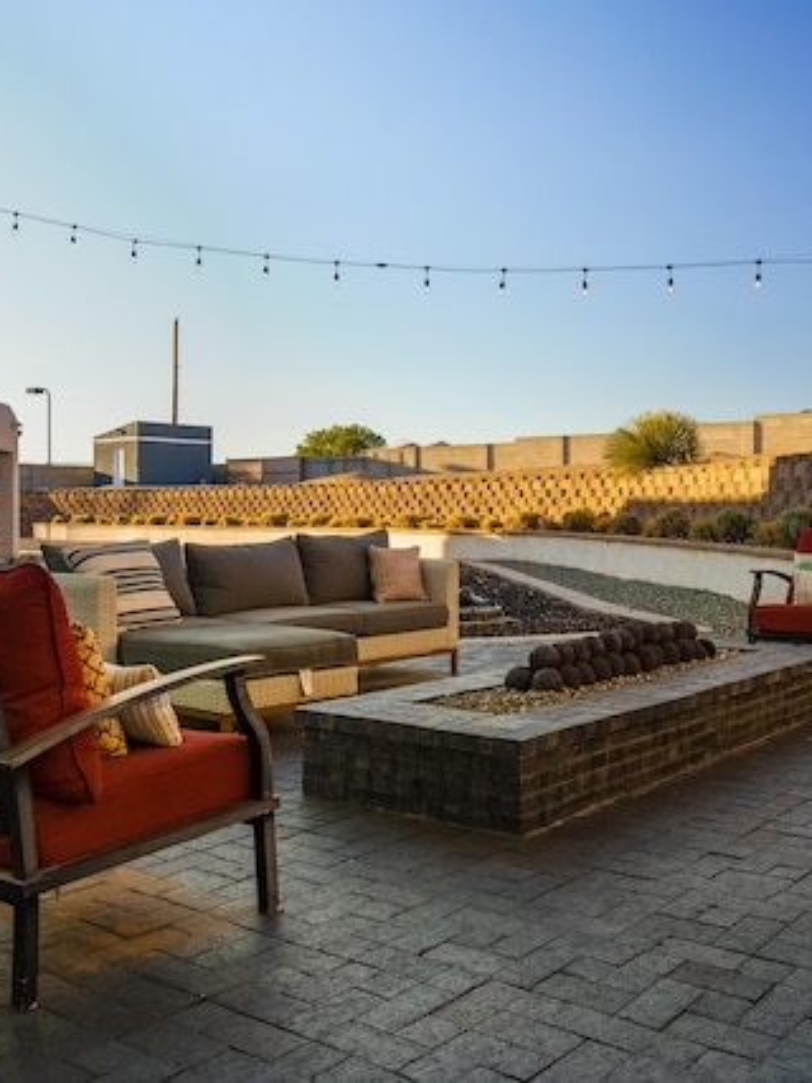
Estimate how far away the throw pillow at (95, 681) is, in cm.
240.4
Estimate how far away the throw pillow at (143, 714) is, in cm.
253.3
